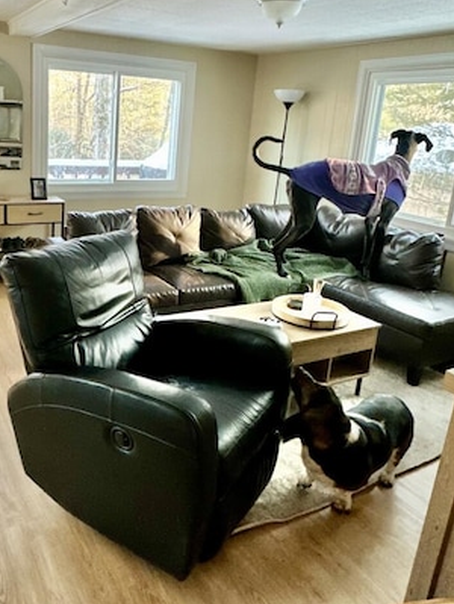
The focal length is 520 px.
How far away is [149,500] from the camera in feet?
5.44

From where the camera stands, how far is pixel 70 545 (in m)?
1.84

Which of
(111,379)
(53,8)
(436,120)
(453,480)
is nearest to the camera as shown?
(453,480)

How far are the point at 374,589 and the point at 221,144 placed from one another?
15.5ft

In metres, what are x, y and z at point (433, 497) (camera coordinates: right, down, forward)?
(0.43, 0.41, 1.25)

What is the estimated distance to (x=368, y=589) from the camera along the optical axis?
6.29ft

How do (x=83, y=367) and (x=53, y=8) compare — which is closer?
(x=83, y=367)

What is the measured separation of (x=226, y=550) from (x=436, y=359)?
2.04 m

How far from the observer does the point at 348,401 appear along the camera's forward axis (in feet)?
10.1

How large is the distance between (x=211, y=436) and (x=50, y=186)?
12.7 ft

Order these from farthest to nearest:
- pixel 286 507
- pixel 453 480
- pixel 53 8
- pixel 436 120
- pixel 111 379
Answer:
pixel 436 120
pixel 53 8
pixel 286 507
pixel 111 379
pixel 453 480

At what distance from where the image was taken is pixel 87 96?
15.3 feet

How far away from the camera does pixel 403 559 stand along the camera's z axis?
2079 mm

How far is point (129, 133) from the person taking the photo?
16.5 feet

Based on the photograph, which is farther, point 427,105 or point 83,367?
point 427,105

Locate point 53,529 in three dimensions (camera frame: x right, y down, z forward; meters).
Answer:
(-0.65, 0.82, 1.89)

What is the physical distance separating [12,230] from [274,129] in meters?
2.96

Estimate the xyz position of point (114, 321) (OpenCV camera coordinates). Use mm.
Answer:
(-483, 72, 2115)

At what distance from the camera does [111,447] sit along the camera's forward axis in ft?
5.42

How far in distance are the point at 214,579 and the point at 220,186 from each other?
184 inches

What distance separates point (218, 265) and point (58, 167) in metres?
2.07

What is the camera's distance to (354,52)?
4.67 metres
